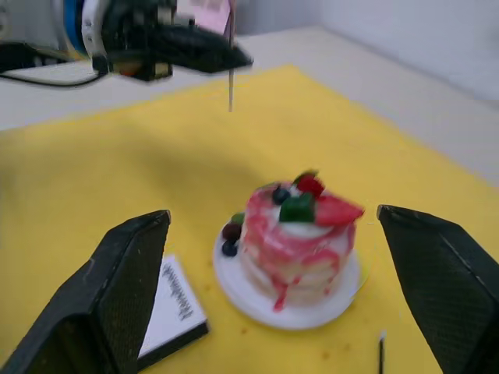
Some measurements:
the cake width across = 3 inches.
